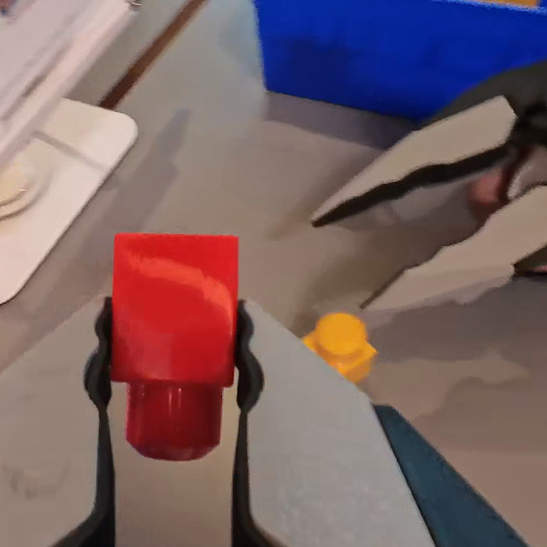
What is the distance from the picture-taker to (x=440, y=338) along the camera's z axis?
0.352 meters

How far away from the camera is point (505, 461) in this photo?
12.07 inches

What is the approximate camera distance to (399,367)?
1.115 ft

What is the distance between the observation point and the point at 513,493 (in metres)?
0.296

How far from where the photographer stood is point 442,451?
0.309m

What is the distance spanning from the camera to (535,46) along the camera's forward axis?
1.267 ft

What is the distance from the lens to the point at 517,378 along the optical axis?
1.106 feet

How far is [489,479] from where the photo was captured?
0.300 meters

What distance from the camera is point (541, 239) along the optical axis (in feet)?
0.814
